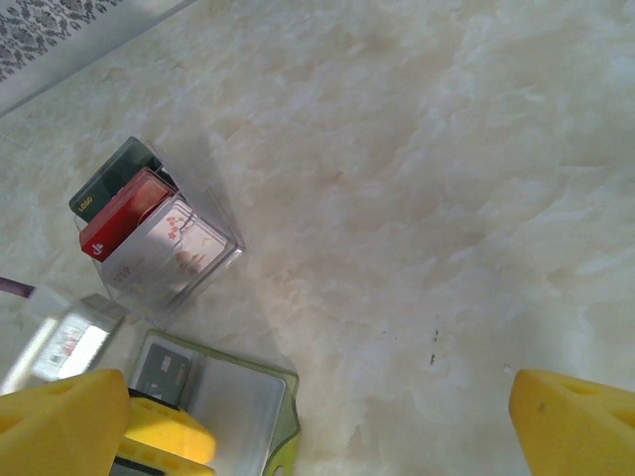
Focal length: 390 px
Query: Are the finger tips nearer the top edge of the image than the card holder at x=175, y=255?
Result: No.
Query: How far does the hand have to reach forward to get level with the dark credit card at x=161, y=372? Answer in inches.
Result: To be level with the dark credit card at x=161, y=372, the gripper must still advance 6.4 inches.
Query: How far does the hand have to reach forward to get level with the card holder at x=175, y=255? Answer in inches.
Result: To be level with the card holder at x=175, y=255, the gripper must still advance 8.2 inches.
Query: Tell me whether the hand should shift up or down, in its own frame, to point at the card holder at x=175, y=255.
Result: In the tool frame, pointing straight at the card holder at x=175, y=255 requires the gripper to move down.
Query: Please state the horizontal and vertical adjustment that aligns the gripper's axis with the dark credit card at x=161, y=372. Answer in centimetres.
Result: To line the gripper up with the dark credit card at x=161, y=372 in its own frame, it should move 12.3 centimetres left and 15.2 centimetres down.
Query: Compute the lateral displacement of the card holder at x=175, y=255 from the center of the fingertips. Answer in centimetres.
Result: The off-center distance of the card holder at x=175, y=255 from the gripper centerline is 11.4 centimetres left.
